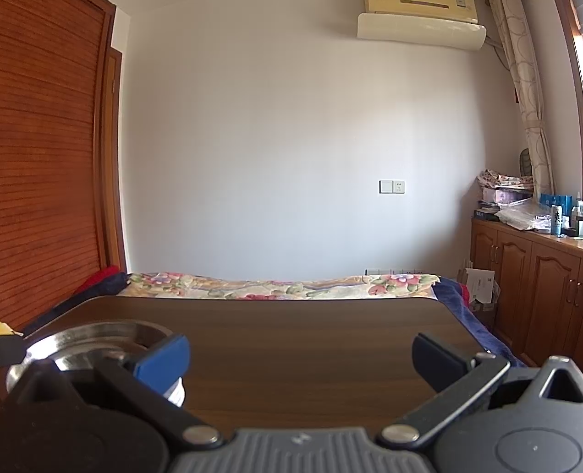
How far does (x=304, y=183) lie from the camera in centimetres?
211.3

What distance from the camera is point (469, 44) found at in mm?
1751

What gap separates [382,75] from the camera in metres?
1.952

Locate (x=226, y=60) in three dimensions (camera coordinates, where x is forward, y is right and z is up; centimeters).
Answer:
(202.6, -44.8, 119.3)

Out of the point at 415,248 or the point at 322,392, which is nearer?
the point at 322,392

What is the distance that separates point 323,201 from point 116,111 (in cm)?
160.3

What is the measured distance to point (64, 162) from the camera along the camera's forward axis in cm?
104.3

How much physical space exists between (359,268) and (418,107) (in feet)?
3.726

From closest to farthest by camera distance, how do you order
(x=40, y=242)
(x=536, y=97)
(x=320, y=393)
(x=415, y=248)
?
(x=320, y=393), (x=40, y=242), (x=536, y=97), (x=415, y=248)

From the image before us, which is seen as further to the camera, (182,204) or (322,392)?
(182,204)

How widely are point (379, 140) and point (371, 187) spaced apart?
1.006ft

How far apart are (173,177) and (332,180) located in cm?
106.4

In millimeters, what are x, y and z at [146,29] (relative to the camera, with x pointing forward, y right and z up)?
(2027, -1108, 1585)

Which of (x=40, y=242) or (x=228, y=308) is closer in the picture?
(x=228, y=308)

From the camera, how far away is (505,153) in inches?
76.05

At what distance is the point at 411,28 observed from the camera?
66.94 inches

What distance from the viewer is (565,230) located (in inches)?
47.02

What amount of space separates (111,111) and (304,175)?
4.702 feet

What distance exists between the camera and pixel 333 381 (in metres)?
0.312

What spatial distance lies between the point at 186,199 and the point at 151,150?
1.466 feet

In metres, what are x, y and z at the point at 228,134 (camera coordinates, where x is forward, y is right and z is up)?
(2.106, -0.416, 0.667)

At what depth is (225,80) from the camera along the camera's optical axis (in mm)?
2049

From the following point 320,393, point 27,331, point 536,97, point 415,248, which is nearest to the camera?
point 320,393
